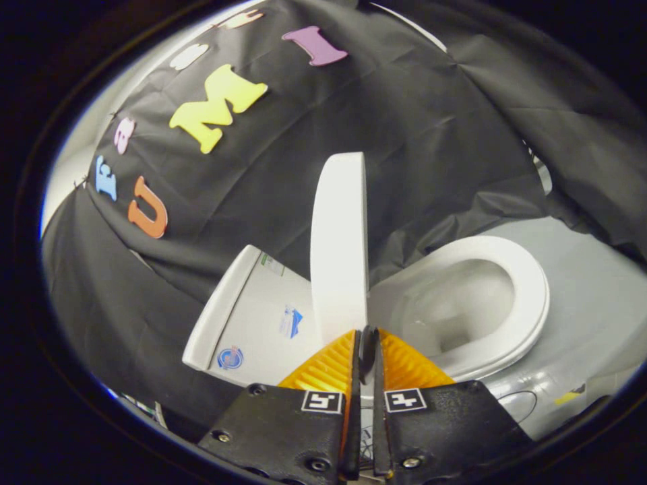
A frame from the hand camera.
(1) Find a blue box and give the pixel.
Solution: not in frame
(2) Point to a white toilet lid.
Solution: (338, 242)
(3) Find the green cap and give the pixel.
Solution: not in the image
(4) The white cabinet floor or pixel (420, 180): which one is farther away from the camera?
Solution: no white cabinet floor visible
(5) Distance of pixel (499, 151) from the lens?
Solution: approx. 41.2 cm
